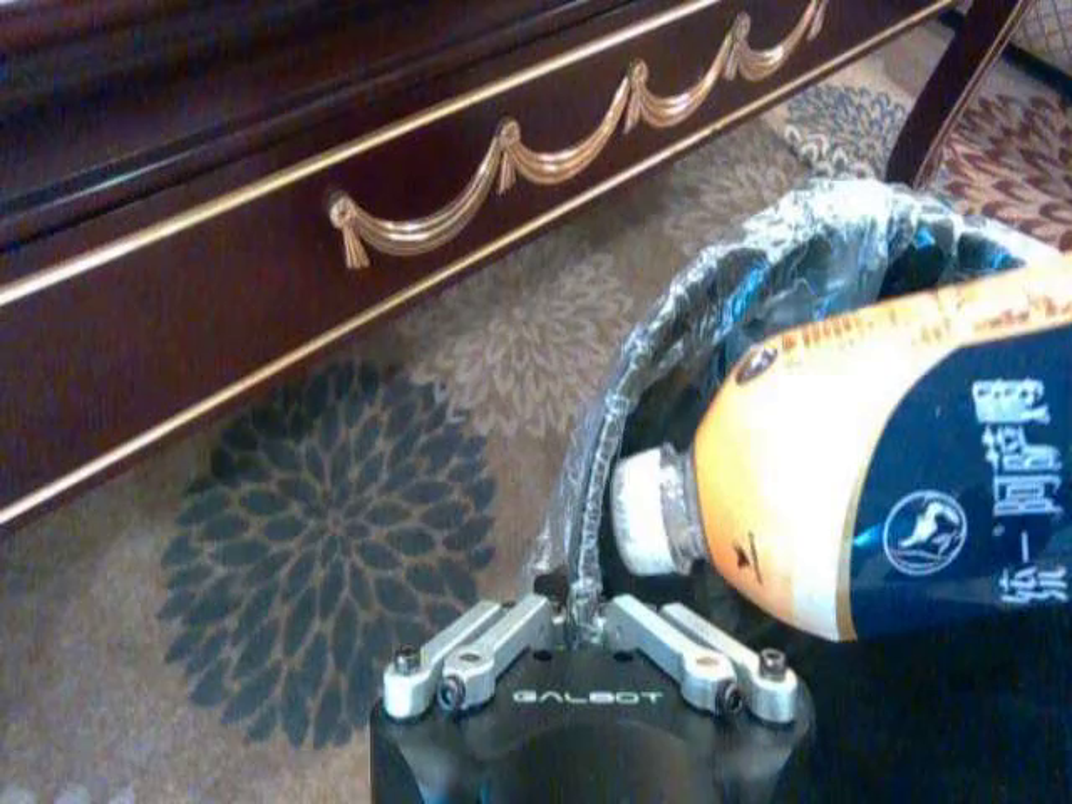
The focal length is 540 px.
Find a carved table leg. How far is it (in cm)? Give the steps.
Pixel: (940, 99)
Edges: (933, 75), (971, 96)
Span in the image = √((971 − 933)² + (96 − 75)²) = 43 px
Real span ≈ 6.6 cm
Distance = focal length × real span ÷ span in the image = 540 × 6.6 ÷ 43 = 82.9 cm
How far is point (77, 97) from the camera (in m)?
0.216
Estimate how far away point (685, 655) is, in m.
0.128
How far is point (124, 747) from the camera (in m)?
0.532
